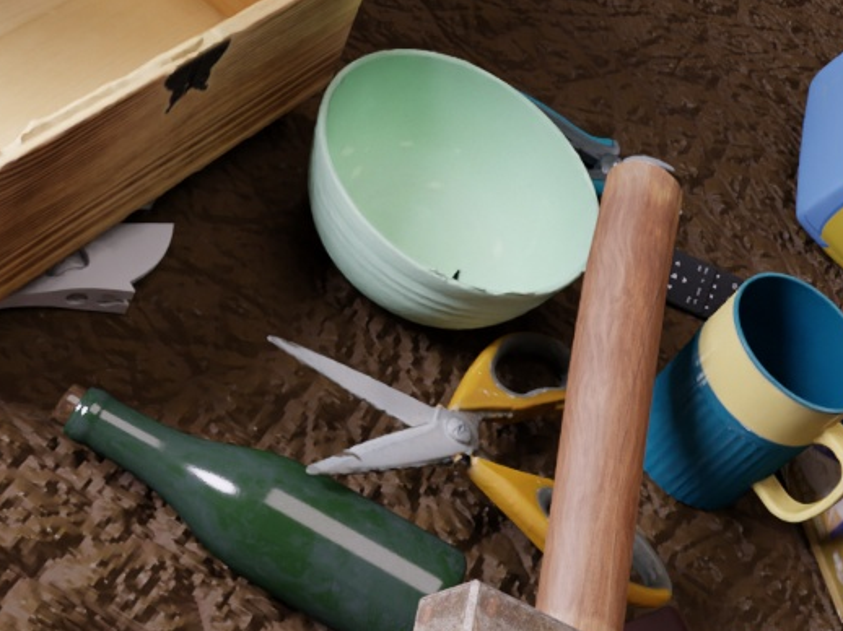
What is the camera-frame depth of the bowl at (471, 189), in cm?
74.1
